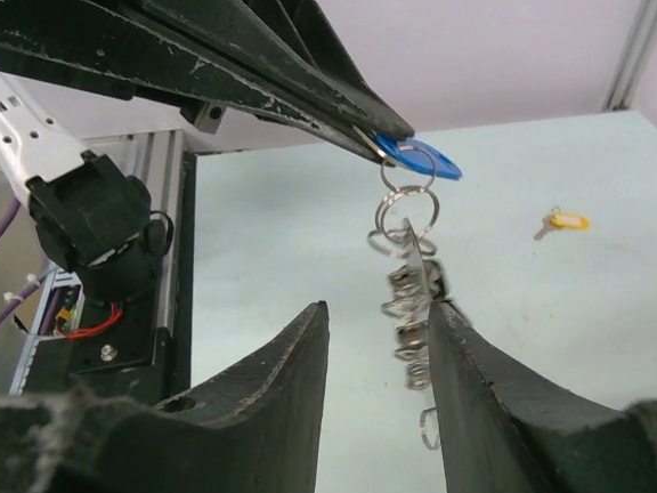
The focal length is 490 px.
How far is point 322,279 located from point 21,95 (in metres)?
0.31

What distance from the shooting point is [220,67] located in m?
0.15

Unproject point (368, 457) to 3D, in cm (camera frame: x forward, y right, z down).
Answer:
(39.2, 3.3, 17.0)

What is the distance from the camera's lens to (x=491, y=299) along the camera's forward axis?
1.640ft

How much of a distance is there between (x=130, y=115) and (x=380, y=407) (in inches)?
22.01

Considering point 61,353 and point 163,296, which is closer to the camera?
point 61,353

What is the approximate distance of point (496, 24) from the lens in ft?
2.32

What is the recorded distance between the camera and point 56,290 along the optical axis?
0.54 m

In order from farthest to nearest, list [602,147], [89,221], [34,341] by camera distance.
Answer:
[602,147] → [34,341] → [89,221]

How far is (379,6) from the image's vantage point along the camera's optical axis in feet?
2.21

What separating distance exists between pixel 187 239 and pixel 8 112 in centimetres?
22.0

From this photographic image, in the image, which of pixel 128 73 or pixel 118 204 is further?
pixel 118 204

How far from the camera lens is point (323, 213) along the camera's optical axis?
2.007 feet

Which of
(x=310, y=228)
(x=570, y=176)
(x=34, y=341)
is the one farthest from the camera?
(x=570, y=176)

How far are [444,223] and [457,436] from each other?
0.51 meters

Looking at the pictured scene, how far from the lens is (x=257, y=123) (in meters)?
0.76

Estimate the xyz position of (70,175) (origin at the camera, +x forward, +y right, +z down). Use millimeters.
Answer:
(424, -209, -58)

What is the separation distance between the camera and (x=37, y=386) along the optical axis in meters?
0.45

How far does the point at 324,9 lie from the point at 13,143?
0.43 metres

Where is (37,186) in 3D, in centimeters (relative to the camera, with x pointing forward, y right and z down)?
(41.1, -22.8, -4.7)

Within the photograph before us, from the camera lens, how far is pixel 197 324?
50.2 cm

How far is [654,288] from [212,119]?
501mm

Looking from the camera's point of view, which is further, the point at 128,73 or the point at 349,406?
the point at 349,406
